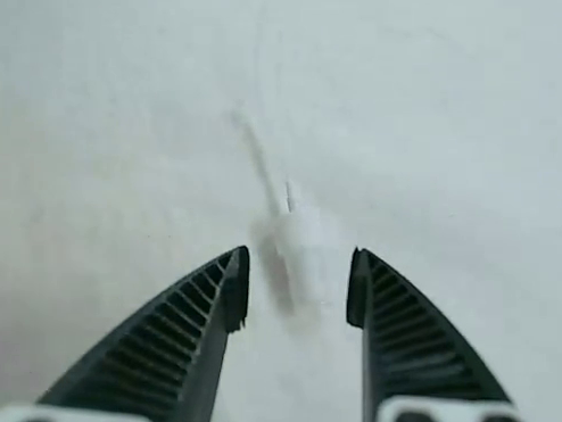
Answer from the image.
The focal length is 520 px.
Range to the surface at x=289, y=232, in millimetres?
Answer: 249 millimetres or so.
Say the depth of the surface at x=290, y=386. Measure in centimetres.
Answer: I'd say 22 centimetres.
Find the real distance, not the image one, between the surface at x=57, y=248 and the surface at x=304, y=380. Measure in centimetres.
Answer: My estimate is 12 centimetres.
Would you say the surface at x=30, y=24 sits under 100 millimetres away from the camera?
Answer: Nope
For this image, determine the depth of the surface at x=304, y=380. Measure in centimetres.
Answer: About 22 centimetres from the camera.
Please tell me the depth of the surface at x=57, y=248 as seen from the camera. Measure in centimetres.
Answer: Its depth is about 22 centimetres.
